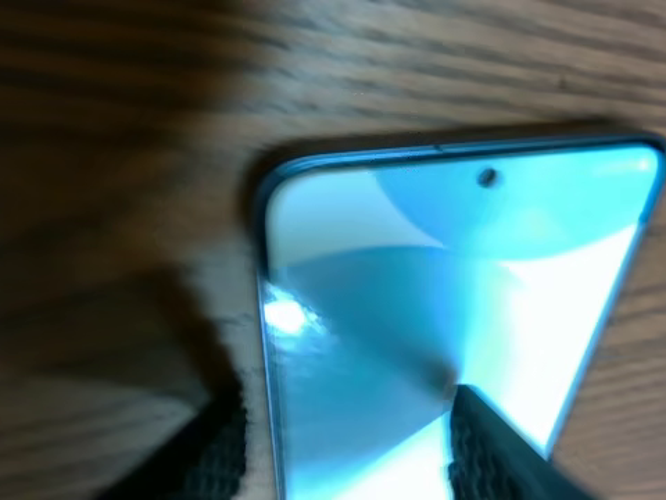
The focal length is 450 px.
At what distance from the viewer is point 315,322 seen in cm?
8.1

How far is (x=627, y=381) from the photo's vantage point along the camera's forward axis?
134mm

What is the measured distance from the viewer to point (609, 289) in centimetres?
9.9

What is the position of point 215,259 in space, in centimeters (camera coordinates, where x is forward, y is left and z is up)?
(7.7, 2.0, -0.2)

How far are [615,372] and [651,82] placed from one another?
8.5 cm

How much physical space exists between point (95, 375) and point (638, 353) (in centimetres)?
13.9

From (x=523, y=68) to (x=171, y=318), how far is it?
7.4cm

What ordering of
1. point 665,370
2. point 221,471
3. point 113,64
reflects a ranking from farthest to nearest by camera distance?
point 665,370 > point 221,471 > point 113,64

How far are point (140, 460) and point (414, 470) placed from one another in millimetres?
66

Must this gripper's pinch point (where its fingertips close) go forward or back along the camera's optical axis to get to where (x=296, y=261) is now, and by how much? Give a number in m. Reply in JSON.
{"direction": "back", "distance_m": 0.022}

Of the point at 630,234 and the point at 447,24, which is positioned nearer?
the point at 447,24

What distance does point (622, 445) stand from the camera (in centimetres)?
15.5

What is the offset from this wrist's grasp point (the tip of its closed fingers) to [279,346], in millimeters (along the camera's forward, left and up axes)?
(-13, 9, 16)

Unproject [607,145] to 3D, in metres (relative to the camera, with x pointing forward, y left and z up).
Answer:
(0.078, -0.048, 0.018)

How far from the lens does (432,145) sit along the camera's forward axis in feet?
0.246

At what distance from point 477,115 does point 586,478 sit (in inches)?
5.91

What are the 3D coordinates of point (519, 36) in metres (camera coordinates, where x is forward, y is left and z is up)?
(0.072, -0.030, 0.034)

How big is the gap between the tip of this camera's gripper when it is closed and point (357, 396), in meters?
0.007

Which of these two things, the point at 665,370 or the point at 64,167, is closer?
the point at 64,167

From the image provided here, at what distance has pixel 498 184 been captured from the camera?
7.5 cm

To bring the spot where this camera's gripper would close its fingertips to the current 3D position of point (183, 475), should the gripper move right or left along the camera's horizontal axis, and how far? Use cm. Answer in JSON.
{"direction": "left", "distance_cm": 1.9}

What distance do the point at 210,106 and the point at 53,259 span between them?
0.034 m

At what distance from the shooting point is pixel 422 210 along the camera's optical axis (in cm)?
7.4

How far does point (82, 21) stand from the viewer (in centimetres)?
5.6

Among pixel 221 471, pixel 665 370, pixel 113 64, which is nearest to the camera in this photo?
pixel 113 64

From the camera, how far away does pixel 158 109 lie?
0.063 meters

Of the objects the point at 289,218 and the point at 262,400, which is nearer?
the point at 289,218
